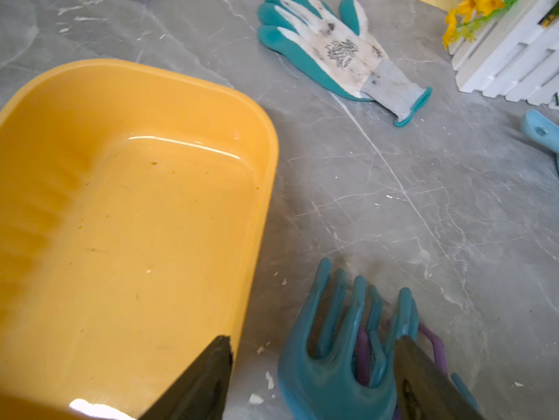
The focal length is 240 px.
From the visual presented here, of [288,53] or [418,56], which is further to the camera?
[418,56]

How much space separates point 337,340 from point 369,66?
28.2cm

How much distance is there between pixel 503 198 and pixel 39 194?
1.380 ft

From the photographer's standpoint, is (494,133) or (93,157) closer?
(93,157)

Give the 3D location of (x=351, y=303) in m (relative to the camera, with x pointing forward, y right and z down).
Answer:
(0.184, 0.058, 0.068)

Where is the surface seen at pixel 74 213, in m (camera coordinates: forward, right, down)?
(0.207, -0.157, 0.003)

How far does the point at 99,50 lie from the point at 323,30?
9.55 inches

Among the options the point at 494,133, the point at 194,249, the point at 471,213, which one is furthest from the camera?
the point at 494,133

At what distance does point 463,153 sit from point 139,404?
0.37 metres

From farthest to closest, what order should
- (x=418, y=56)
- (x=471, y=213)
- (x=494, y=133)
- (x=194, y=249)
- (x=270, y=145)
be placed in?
(x=418, y=56) > (x=494, y=133) > (x=471, y=213) > (x=194, y=249) > (x=270, y=145)

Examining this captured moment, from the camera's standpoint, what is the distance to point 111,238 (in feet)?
0.67

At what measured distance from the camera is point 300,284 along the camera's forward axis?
202 mm

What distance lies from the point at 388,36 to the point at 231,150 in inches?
10.99

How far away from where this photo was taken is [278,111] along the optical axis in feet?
0.86

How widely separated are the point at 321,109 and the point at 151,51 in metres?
0.19

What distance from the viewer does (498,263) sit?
0.22 m

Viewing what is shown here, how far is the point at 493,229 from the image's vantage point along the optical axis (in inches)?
9.11

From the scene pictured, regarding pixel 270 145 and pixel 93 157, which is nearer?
pixel 270 145

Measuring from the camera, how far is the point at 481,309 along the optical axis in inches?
8.00

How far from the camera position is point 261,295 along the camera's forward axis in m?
0.20

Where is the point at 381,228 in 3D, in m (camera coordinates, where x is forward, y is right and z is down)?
(0.224, 0.101, 0.017)

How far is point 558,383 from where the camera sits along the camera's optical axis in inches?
7.26

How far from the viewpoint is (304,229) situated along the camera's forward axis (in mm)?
219
